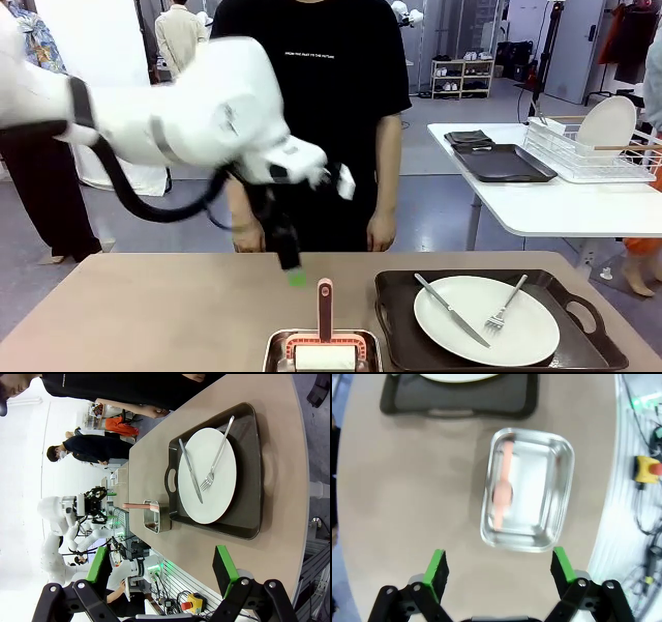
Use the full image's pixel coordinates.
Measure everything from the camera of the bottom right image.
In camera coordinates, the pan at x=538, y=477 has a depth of 32.8 cm.
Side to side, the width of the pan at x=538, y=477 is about 13.2 cm.
